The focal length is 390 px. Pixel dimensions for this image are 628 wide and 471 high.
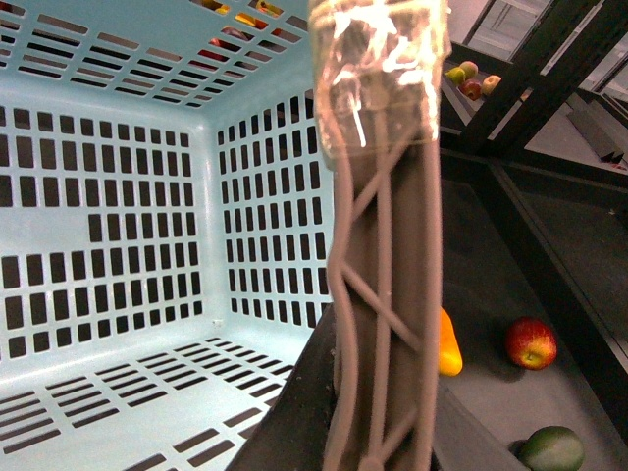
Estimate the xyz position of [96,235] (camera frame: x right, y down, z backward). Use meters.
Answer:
(-0.163, -0.004, -0.291)

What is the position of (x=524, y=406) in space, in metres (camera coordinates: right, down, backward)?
(0.329, 0.259, -0.607)

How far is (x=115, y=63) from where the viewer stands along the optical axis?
25.9cm

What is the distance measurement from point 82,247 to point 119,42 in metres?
0.144

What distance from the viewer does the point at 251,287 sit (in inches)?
13.13

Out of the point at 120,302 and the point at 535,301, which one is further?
the point at 535,301

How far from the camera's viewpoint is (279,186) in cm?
30.5

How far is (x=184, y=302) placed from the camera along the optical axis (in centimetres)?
33.3

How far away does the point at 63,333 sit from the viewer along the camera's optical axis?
0.277 metres

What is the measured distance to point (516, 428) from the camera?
0.572 meters

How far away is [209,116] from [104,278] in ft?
0.516

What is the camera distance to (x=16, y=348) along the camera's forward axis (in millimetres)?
261

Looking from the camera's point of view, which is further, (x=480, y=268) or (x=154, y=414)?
(x=480, y=268)

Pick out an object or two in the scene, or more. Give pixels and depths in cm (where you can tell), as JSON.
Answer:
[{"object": "mango", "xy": [448, 345]}, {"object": "green fruit", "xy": [552, 448], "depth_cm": 52.7}, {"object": "handle", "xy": [383, 294], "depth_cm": 6.7}, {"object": "red apple", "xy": [532, 343], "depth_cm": 65.3}]

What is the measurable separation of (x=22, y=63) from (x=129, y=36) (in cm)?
7.3

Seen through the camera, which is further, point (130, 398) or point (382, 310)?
point (130, 398)

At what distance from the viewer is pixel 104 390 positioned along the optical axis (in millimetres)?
253

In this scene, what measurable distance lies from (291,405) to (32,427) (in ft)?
0.772
